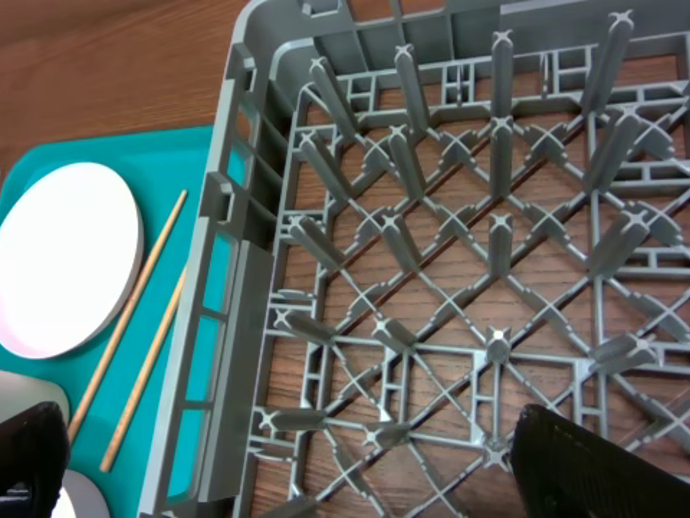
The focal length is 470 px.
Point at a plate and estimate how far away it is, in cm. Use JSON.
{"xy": [62, 259], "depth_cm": 45.1}
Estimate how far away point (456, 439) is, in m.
0.27
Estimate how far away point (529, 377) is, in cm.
26.5
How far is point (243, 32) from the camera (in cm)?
31.2
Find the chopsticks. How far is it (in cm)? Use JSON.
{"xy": [131, 302], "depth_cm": 39.8}
